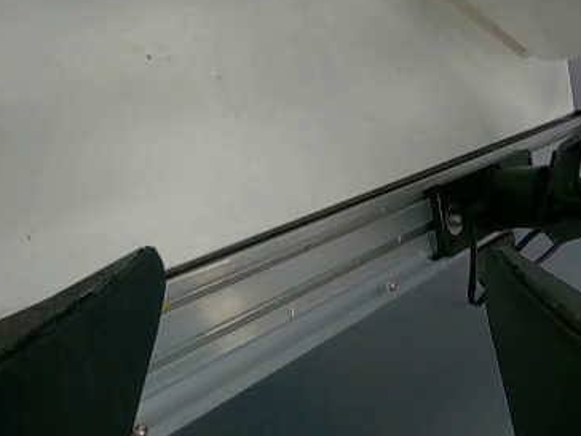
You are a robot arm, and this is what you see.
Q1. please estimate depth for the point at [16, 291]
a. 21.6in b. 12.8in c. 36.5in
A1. b

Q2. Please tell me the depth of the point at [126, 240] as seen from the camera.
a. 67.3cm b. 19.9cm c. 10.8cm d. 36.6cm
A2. d

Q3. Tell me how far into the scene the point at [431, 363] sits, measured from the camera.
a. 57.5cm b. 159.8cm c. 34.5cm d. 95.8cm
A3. a

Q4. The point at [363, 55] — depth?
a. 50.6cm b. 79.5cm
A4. a

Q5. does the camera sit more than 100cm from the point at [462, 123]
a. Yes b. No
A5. b

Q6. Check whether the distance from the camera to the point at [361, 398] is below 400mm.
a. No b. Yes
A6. a

